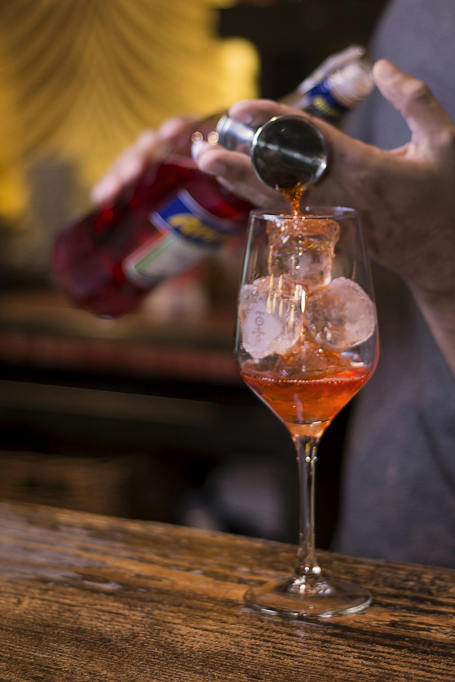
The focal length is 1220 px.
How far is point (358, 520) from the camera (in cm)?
97.9
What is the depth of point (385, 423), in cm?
97.1
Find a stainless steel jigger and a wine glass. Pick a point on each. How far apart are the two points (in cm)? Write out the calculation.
Stainless steel jigger: at (279, 149), depth ≈ 66.3 cm
Wine glass: at (307, 363), depth ≈ 65.7 cm
Difference in the image plane ≈ 11.7 cm
Depth difference = 66.3 - 65.7 = 0.6 cm
Straight-line distance = sqrt(difference in the image plane^2 + depth difference^2) = sqrt(11.7^2 + 0.6^2) = 11.7 cm
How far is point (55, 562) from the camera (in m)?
0.718
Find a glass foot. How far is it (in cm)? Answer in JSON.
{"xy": [307, 598], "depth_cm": 67.0}
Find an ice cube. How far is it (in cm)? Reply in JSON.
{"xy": [270, 316], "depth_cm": 65.5}
